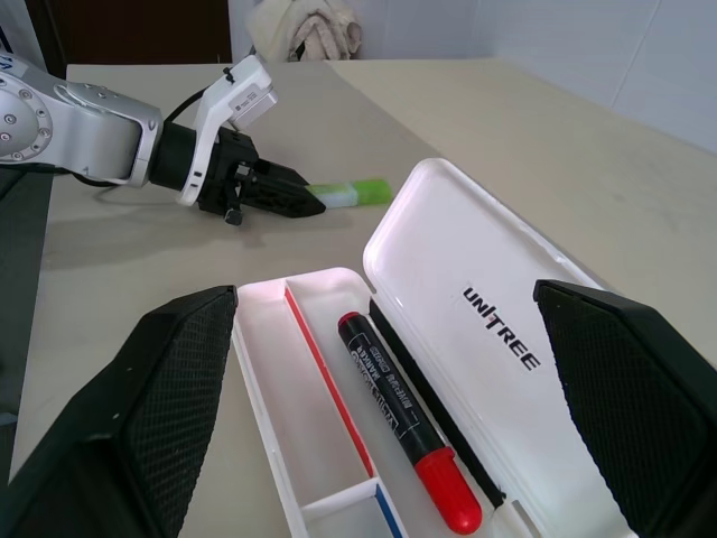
Q: Between the spot at pixel <275, 28> and the red marker at <402, 432>, how far is it in centimeters?
A: 114.1cm or so.
Q: Between the spot at pixel <596, 204> and the spot at pixel <95, 257>, what's the distance in centimeters?
A: Approximately 47.1cm.
Q: Of the spot at pixel <410, 340> and the red marker at <402, 432>, which has the smaller depth?
A: I'd say the red marker at <402, 432>.
Q: The spot at pixel <389, 435> and the spot at pixel <92, 319>: distance in centimeters?
A: Estimated: 19.9cm.
